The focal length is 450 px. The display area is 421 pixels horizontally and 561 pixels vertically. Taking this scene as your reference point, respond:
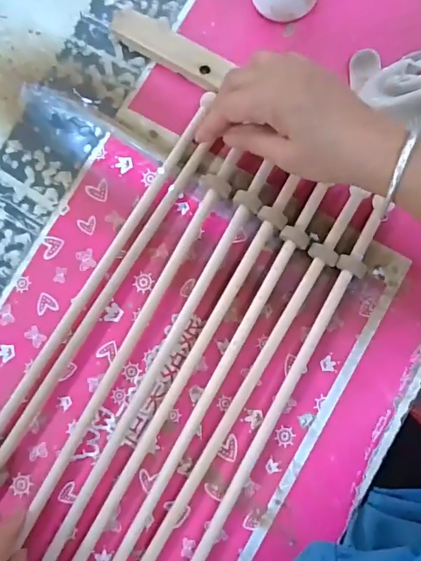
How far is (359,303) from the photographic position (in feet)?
1.28

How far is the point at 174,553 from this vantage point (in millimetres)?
377

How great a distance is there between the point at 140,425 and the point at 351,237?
24.5 centimetres

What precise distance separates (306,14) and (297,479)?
422 millimetres

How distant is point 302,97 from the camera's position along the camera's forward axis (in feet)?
0.95

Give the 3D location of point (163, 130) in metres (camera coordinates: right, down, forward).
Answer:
(-0.044, -0.140, 0.424)

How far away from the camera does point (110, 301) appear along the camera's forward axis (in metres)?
0.41

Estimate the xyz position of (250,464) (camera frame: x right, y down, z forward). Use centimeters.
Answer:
(3.3, 15.1, 37.4)

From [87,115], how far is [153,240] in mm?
137

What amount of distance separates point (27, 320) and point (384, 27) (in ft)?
1.41

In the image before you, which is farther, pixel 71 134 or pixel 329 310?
pixel 71 134

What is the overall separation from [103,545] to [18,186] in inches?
12.73

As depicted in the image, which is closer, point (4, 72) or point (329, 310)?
point (329, 310)

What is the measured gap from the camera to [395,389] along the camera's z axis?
378mm

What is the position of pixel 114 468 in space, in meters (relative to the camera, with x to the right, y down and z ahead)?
(-0.080, 0.158, 0.387)

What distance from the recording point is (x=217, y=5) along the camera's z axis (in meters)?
0.43

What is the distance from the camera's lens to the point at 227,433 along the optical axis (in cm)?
38.3

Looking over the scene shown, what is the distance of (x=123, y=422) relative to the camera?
1.280 ft

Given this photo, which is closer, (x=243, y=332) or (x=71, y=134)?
(x=243, y=332)

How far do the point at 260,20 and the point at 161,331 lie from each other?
308 millimetres

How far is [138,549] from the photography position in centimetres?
37.6
